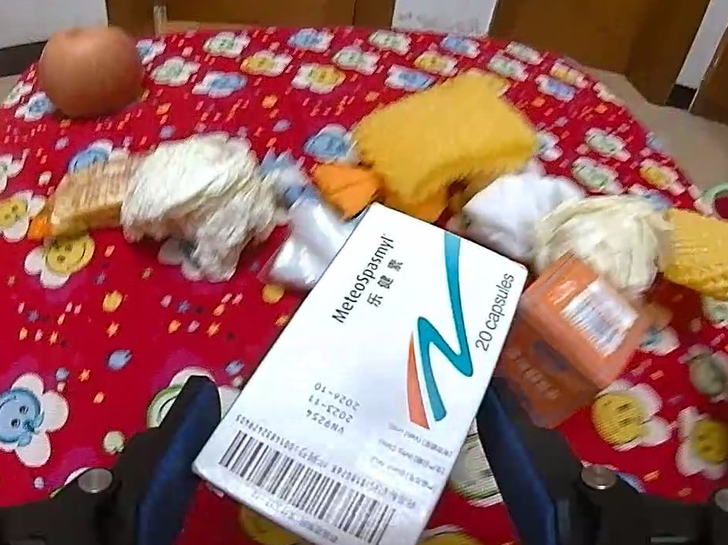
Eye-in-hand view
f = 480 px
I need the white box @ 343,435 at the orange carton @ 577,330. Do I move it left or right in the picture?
right
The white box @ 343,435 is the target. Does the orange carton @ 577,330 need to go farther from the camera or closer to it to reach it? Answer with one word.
closer
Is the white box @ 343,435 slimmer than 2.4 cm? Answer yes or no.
no
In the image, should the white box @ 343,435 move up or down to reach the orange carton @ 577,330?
up
